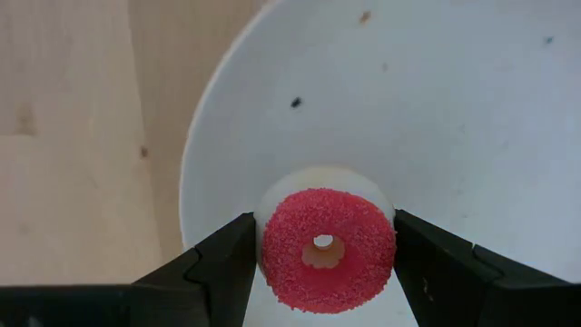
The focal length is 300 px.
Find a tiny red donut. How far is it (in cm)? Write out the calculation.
Pixel: (318, 212)
Opposite edges: (262, 241), (393, 262)
Size in pixels = √((393 − 262)² + (262 − 241)²) = 133 px
Physical size ≈ 4.0 cm
Depth = focal length × physical size / size in pixels = 300 × 4.0 / 133 = 9.0 cm
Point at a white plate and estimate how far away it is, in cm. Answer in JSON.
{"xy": [437, 86], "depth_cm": 10.7}
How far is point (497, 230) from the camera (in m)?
0.12
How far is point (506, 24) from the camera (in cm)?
9.9
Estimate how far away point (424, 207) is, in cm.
12.2
